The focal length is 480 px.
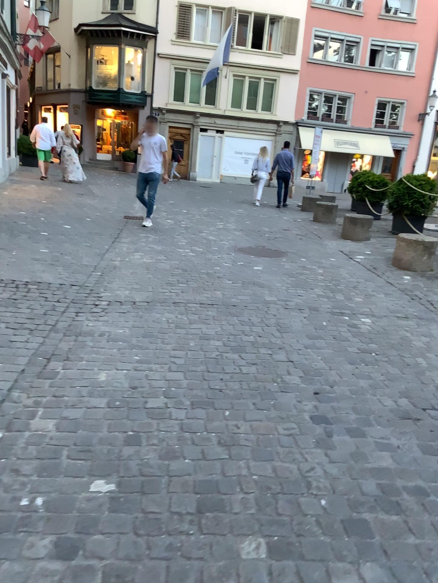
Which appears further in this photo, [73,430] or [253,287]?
[253,287]

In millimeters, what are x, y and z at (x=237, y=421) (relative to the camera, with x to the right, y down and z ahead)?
(91, 649, 2289)

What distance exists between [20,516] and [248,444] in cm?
94

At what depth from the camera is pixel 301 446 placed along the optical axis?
6.97ft

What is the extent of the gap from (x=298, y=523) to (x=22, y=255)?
4117 millimetres

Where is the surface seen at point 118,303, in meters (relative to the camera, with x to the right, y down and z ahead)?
(-0.81, 0.15, 3.92)

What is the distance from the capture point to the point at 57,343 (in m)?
3.04

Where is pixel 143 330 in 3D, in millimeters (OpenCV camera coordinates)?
(-522, 317, 3377)

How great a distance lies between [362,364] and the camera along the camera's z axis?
3092 millimetres

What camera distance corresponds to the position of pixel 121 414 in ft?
7.45

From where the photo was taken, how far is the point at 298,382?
9.01ft

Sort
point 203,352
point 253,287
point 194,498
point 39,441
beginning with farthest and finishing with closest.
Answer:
point 253,287, point 203,352, point 39,441, point 194,498

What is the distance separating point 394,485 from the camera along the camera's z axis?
192cm

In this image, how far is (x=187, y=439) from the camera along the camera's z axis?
6.93 feet

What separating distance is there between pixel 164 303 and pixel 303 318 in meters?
1.15

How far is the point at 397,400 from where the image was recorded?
8.68 feet

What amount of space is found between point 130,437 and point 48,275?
274cm

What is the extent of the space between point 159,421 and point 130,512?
0.59m

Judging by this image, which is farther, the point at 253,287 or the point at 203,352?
the point at 253,287

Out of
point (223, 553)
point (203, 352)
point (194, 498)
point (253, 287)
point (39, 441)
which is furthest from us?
point (253, 287)

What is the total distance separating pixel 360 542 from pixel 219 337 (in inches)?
73.2

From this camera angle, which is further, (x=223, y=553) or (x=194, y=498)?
(x=194, y=498)

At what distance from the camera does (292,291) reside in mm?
4621
